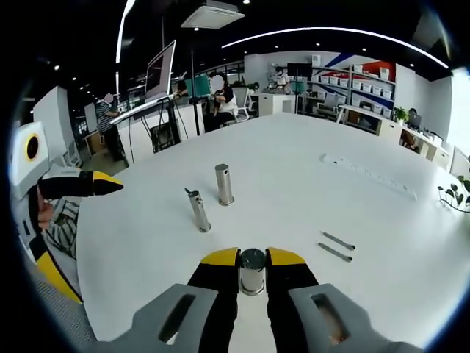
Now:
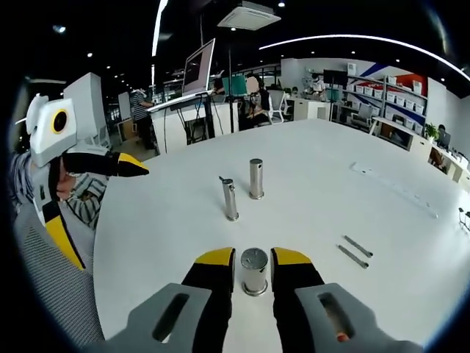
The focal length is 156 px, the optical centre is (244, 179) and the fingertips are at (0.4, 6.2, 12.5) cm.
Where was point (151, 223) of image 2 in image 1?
[128, 242]
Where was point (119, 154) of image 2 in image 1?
[92, 173]
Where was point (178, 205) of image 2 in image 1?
[150, 221]
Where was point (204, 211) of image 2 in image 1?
[175, 225]
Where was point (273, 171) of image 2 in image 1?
[242, 172]
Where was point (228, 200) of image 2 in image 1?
[197, 212]
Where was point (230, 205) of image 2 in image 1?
[200, 217]
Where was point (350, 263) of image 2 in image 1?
[333, 259]
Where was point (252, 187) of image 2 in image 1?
[221, 194]
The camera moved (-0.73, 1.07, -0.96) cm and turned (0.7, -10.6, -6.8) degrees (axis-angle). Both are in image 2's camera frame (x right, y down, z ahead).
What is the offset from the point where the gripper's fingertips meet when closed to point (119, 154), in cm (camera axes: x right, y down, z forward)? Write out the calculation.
Match in image 1: (92, 173)
Lens distortion: too large to triangulate
Depth ≈ 15.4 cm
Right of the camera ≈ -16.5 cm
Down from the camera ≈ -3.3 cm
From the fingertips = (right, down, depth) − fingertips = (-16.5, -3.3, 15.4) − (0.4, 6.2, 12.5) = (-16.9, -9.5, 2.9) cm
Between the fingers? no
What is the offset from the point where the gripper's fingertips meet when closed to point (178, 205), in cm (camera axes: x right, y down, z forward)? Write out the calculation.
Match in image 1: (150, 221)
Lens distortion: too large to triangulate
Depth ≈ 25.0 cm
Right of the camera ≈ -11.5 cm
Down from the camera ≈ 4.5 cm
From the fingertips = (right, down, depth) − fingertips = (-11.5, 4.5, 25.0) − (0.4, 6.2, 12.5) = (-11.9, -1.7, 12.5) cm
Between the fingers? no
